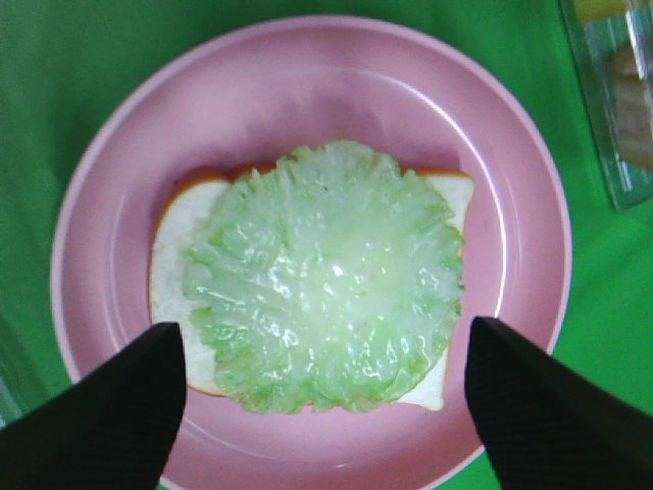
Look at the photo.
Query: Along the viewing direction, how far away is the surface at (636,418)? Answer in a sentence.
Result: I'd estimate 76 millimetres.
Query: Identify whichever of the surface at (251,369) and the surface at (147,102) lies farther from the camera. Answer in a sentence.
Result: I think the surface at (251,369).
Query: Give me the range from the camera to the surface at (150,402). Tell me briefly.
Result: 98 millimetres or so.
